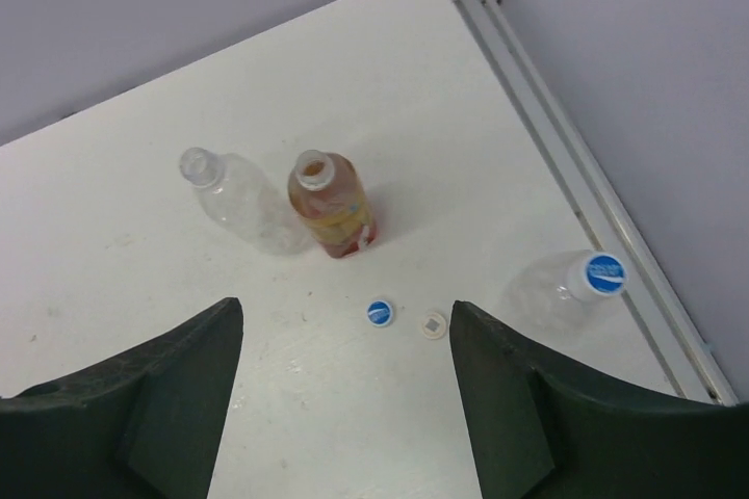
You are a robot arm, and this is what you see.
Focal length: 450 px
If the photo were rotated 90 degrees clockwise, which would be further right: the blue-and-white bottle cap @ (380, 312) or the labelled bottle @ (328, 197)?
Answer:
The labelled bottle
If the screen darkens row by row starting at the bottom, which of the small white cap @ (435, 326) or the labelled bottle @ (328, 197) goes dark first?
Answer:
The small white cap
